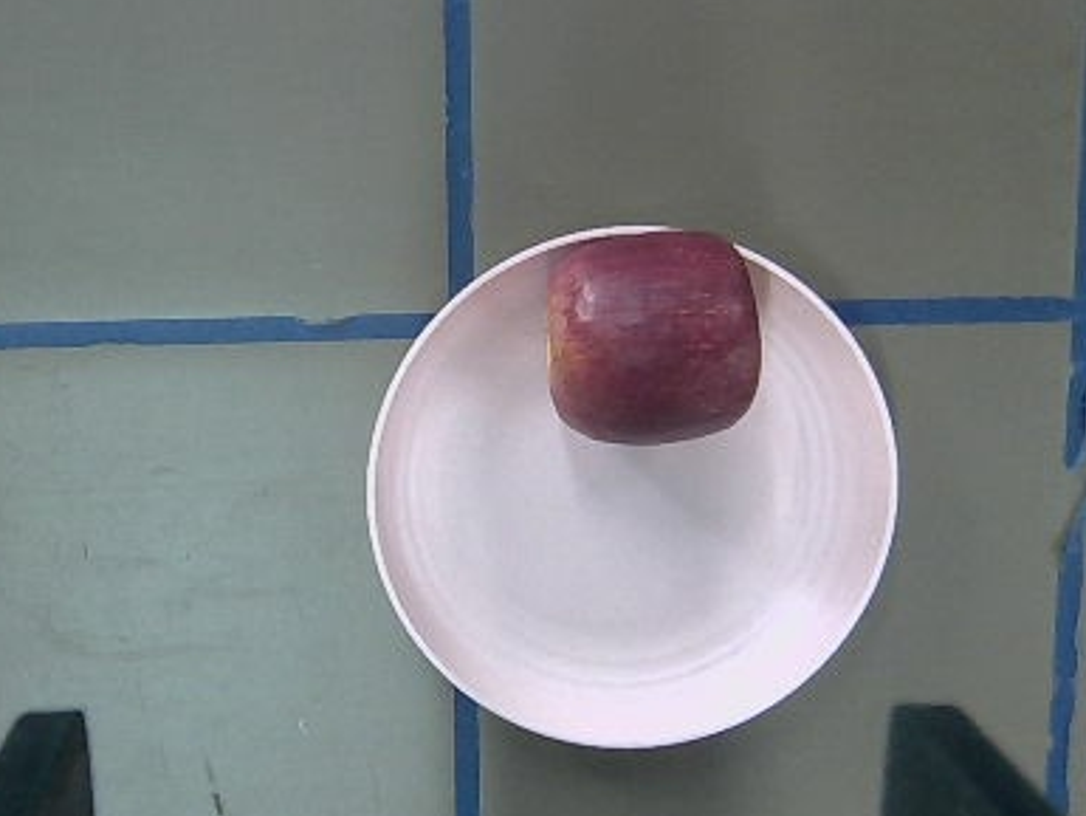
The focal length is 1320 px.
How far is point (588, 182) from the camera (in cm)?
50.2
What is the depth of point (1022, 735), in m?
0.53
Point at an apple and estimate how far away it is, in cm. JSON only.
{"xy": [653, 309], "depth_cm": 43.4}
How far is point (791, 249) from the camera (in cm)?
50.4
